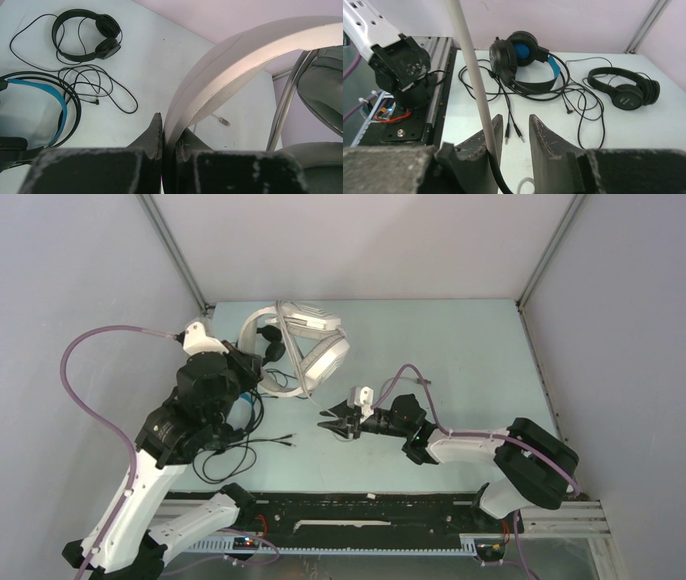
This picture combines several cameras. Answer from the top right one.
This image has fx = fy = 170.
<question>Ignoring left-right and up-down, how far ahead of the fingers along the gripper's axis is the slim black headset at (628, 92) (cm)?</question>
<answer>19.0</answer>
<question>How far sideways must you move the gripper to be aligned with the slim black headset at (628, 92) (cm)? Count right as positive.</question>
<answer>+27.0</answer>
